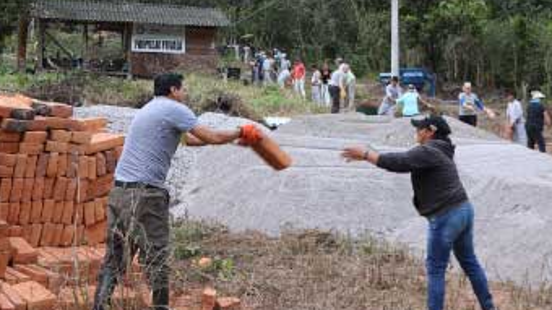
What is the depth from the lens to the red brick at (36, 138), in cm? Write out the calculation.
Edge pixels: (23, 136), (47, 138)
Actual size parallel to the image plane ≈ 17.4 cm
Apparent size = √((47 − 23)² + (138 − 136)²) = 24 px
Focal length ≈ 900 px
Distance from the camera = focal length × actual size / apparent size = 900 × 17.4 / 24 = 652.5 cm
